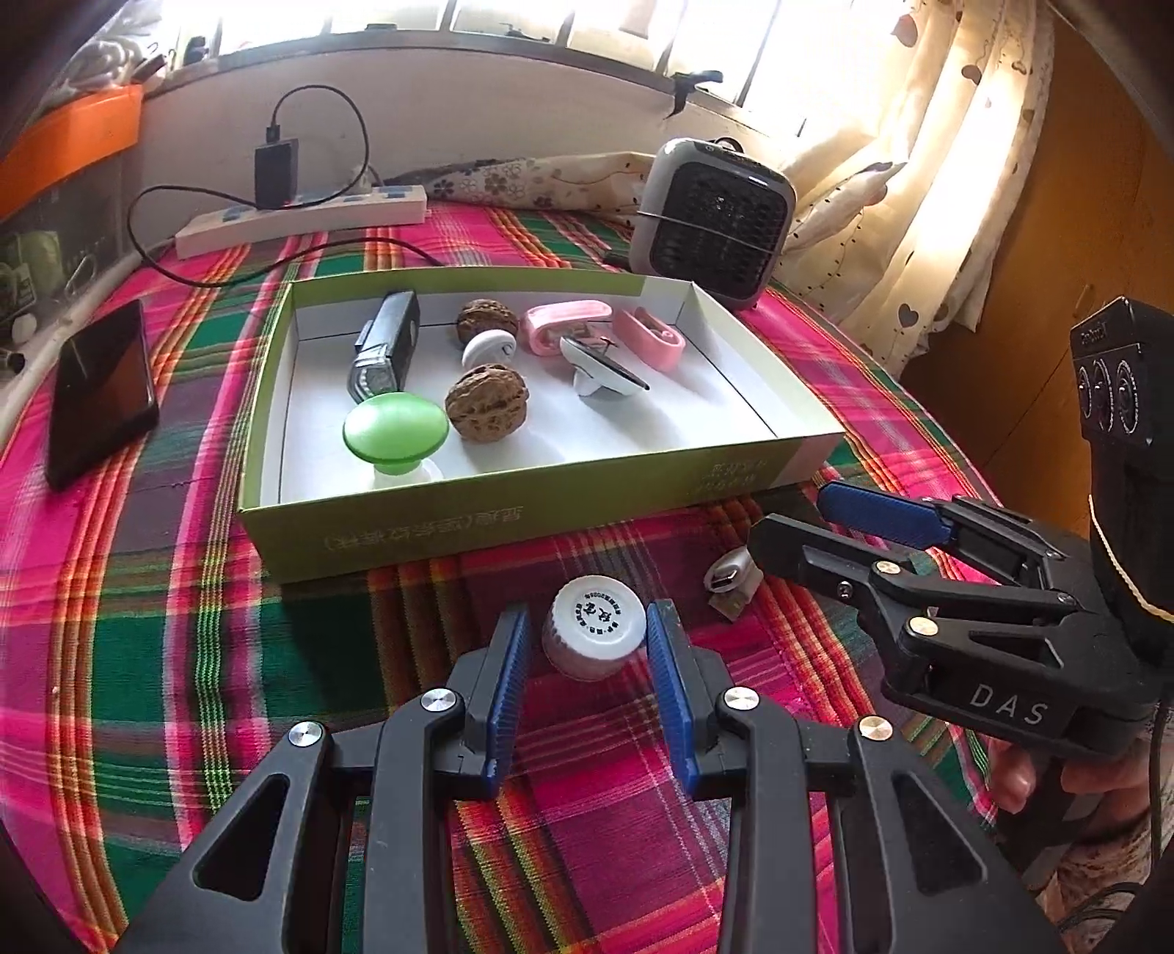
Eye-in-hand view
After rotating the frame by 180°, which direction from the small white-capped bottle at (593, 632), left or right, would you look to find the green knob? right
Someone ordered these by distance from the lens, farthest first: the grey fan heater, then the green knob. Is that correct or wrong? correct
Shifting my gaze from the grey fan heater to the power strip in this shot, do my eyes move right or left? left
To slip past the power strip without contact, should the gripper travel along the right or left part of the frame? right
Scanning the photo from left to right, which object comes up first: the small white-capped bottle at (593, 632) or the green knob? the green knob
